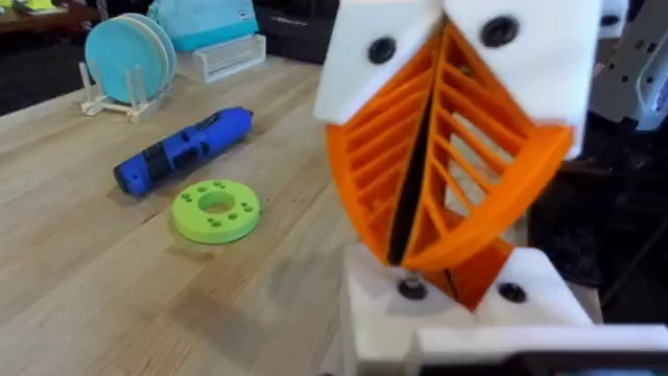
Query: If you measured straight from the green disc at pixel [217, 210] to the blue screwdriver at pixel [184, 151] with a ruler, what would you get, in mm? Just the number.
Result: 92
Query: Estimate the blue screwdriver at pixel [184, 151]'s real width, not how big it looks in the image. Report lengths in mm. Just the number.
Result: 45
